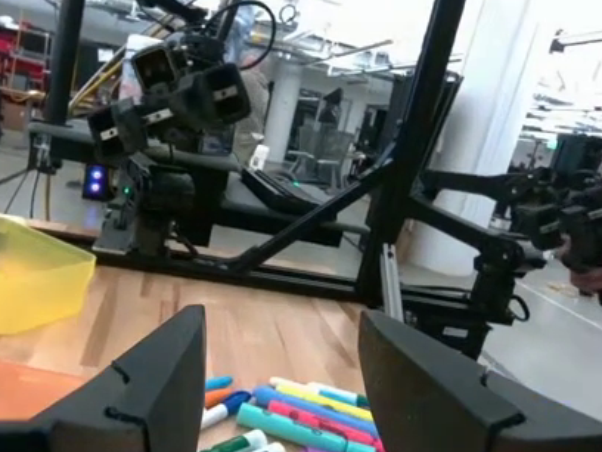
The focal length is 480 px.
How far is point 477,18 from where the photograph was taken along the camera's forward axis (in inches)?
168.69

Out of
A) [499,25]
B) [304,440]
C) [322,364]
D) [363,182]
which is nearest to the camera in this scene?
[304,440]

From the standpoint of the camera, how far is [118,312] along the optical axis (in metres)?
0.549

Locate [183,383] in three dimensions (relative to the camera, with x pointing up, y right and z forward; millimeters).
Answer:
(-26, -20, 77)

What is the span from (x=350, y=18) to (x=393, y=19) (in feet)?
1.352

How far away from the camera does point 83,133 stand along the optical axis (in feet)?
3.159

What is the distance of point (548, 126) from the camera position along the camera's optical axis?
5022mm

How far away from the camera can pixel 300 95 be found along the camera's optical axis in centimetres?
475.4

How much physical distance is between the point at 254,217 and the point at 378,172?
368mm

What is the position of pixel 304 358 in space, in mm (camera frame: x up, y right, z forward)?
(-156, 3, 563)

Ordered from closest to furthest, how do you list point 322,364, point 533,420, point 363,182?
point 533,420
point 322,364
point 363,182

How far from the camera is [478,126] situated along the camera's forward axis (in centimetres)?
432.1

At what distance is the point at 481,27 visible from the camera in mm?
4264

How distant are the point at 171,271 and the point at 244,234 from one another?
354 mm

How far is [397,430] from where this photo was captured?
8.8 cm

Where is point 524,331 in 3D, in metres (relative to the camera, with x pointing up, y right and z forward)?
(-0.779, 1.621, 3.671)

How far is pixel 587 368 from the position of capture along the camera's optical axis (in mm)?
3247

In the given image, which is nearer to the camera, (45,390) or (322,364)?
(45,390)

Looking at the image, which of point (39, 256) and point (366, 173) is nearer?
point (39, 256)

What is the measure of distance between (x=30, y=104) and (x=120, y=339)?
4.713m

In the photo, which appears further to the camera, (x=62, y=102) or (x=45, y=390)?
(x=62, y=102)

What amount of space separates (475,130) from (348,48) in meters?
1.484

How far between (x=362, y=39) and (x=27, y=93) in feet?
10.783
